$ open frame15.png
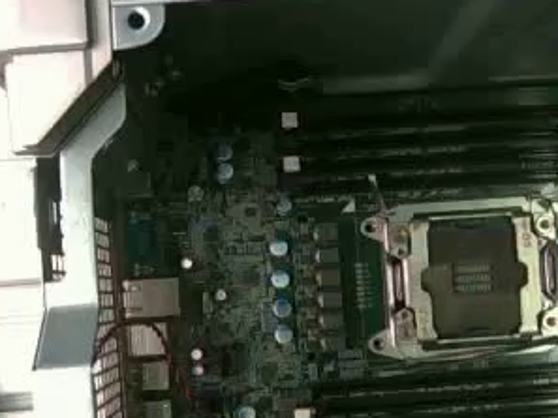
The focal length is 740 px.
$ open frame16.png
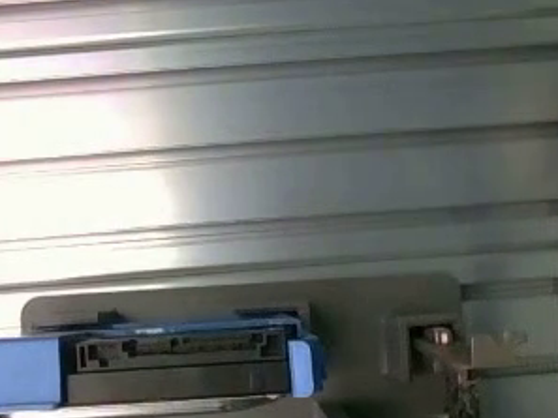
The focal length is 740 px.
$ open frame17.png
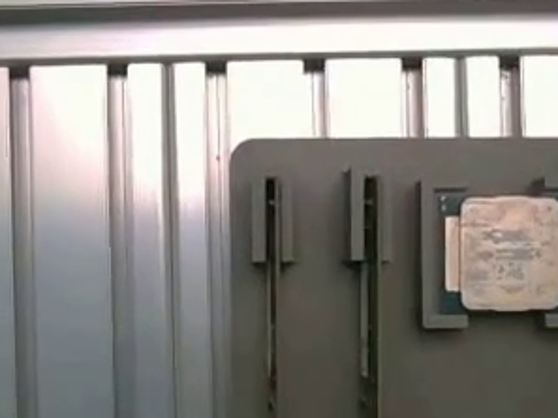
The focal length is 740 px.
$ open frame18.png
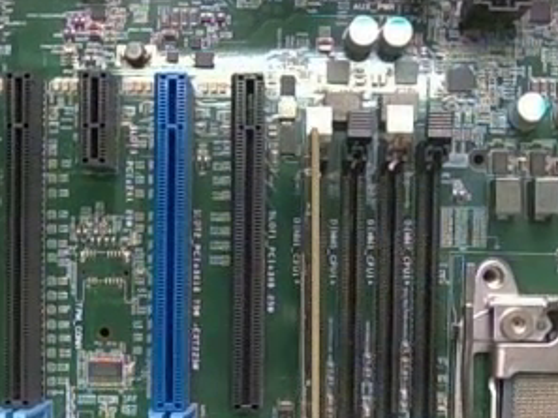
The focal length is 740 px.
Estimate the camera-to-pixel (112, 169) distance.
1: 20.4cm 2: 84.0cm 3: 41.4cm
1: 20.4cm
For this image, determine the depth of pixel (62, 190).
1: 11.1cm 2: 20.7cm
2: 20.7cm
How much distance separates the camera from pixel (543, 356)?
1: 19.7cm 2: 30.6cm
1: 19.7cm
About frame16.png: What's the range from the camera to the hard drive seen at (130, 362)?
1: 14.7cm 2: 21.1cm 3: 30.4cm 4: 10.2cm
2: 21.1cm
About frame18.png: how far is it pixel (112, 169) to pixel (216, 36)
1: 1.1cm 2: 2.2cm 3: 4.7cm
3: 4.7cm
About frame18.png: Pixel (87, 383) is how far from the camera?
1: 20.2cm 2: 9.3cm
1: 20.2cm
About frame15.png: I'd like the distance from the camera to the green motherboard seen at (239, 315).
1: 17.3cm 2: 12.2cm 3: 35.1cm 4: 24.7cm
3: 35.1cm
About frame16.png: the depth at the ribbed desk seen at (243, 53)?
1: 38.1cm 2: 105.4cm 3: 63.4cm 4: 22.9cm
1: 38.1cm
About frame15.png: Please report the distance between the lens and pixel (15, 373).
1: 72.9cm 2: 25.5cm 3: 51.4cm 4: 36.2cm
4: 36.2cm
